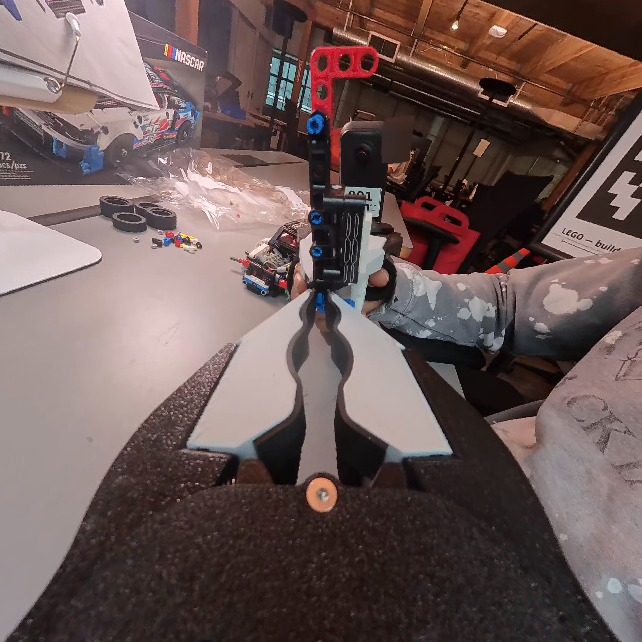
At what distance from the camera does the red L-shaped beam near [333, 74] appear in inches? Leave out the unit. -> 3.9
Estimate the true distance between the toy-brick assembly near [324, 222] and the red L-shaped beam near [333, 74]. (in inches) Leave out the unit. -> 2.0
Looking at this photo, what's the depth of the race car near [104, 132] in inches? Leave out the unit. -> 18.5
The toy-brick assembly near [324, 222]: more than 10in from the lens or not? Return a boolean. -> False
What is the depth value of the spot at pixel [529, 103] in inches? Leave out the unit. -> 194.8
